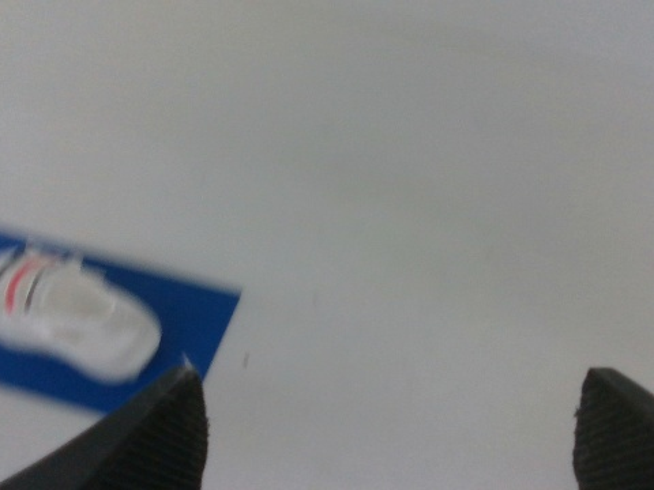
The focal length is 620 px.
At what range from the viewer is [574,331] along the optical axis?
1.368ft

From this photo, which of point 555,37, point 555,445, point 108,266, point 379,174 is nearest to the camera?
point 555,445

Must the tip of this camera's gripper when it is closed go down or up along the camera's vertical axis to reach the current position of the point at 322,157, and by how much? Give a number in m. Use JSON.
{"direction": "up", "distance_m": 0.104}

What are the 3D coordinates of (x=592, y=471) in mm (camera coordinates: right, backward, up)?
(48, -110, -41)

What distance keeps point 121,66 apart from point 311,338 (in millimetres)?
315

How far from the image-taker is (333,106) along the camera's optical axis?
54.6 centimetres

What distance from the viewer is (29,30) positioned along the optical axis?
0.581m

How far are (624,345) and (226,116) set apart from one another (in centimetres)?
35.8

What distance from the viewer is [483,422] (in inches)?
14.90

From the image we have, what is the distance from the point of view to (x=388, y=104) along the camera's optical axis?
55.0 centimetres

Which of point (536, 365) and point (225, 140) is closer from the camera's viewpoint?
point (536, 365)

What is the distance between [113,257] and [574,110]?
16.13 inches

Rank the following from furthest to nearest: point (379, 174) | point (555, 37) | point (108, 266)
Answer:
point (555, 37)
point (379, 174)
point (108, 266)

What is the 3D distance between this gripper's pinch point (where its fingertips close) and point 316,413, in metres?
0.274

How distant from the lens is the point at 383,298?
43.2 cm

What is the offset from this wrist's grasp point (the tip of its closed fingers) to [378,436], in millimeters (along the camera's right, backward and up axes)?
(18, -256, -85)

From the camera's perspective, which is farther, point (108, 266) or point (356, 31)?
point (356, 31)

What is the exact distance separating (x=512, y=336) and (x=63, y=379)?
0.951 ft

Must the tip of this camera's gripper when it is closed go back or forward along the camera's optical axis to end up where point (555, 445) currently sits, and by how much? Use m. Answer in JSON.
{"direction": "forward", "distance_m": 0.252}

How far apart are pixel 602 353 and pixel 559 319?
0.116ft

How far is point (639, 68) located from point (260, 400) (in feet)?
1.534

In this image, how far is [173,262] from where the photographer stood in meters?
0.447

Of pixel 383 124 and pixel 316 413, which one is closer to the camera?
pixel 316 413

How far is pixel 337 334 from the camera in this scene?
0.415 m

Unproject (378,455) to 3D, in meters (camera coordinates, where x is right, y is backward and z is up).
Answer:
(0.030, -0.366, -0.125)

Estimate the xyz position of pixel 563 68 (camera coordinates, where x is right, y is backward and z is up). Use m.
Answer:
(0.225, -0.577, 0.168)

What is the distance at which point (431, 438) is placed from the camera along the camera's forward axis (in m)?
0.373
